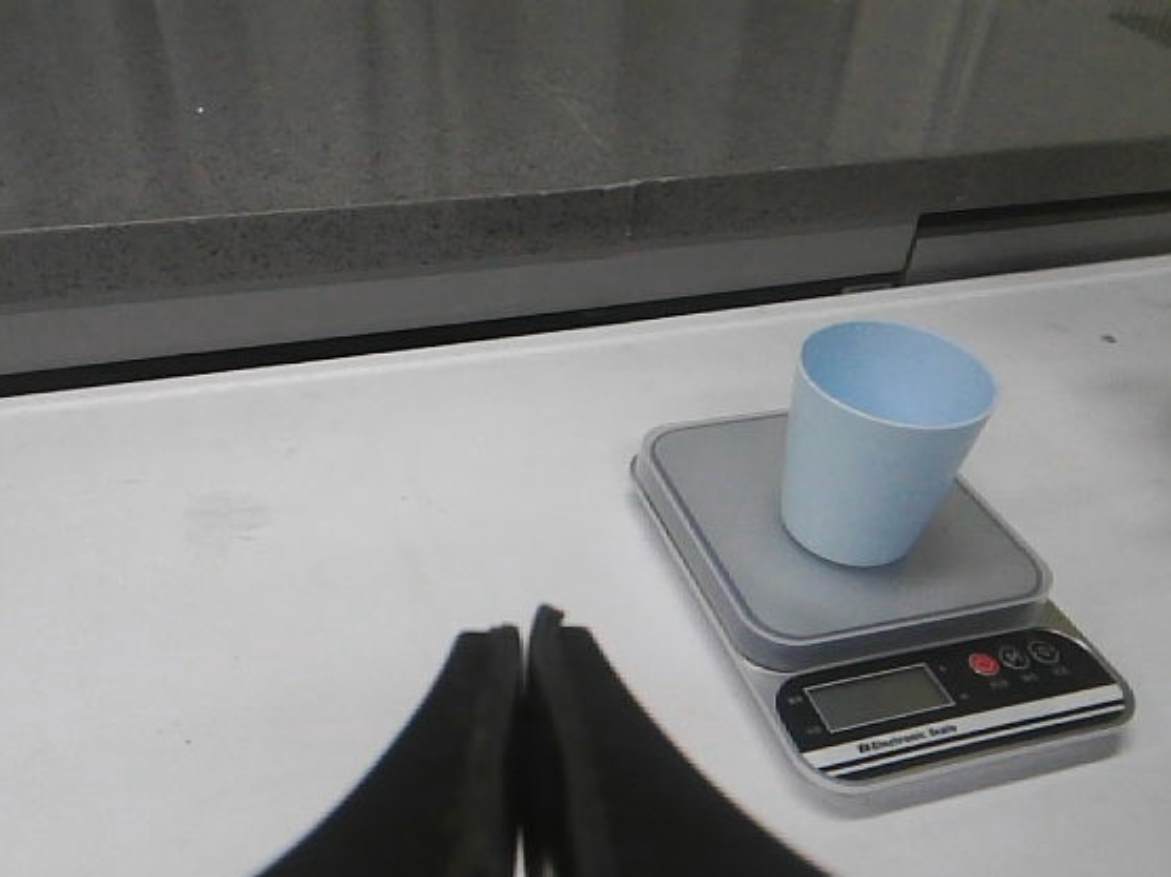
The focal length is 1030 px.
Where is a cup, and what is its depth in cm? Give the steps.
Pixel: (890, 400)
Endpoints: (846, 565), (912, 326)
Apparent size = √((912 - 846)² + (565 - 326)²) = 248 px
Real size ≈ 10.3 cm
Distance from the camera = focal length × real size / apparent size = 1030 × 10.3 / 248 = 42.8 cm
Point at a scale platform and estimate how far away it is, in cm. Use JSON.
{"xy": [919, 667], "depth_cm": 41.4}
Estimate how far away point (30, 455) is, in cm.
52.8
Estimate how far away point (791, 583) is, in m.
0.427
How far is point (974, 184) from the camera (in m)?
0.678
